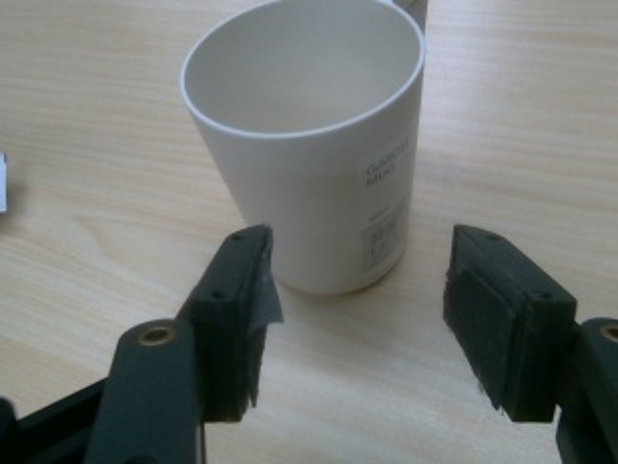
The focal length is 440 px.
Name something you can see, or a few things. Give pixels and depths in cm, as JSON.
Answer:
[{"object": "cup", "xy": [316, 159], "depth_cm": 12.1}]

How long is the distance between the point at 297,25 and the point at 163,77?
0.193 m

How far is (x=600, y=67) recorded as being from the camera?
0.258 m

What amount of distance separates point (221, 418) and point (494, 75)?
0.875 ft

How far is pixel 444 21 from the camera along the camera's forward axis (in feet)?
1.022

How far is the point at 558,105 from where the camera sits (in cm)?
24.4

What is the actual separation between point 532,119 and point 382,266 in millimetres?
135

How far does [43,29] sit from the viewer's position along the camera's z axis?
396 mm

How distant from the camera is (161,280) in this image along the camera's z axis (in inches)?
8.35

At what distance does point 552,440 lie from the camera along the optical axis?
0.148 metres

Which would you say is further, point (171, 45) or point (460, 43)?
point (171, 45)

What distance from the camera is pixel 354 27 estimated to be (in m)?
0.154

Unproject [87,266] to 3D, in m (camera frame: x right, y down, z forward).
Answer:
(-0.112, 0.017, 0.224)

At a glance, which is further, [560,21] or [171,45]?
[171,45]

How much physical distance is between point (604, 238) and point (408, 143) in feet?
0.389

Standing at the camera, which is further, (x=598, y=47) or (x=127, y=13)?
(x=127, y=13)

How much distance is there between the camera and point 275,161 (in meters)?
0.122

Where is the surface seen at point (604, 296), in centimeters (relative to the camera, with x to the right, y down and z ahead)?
(12.2, 2.6, 17.5)
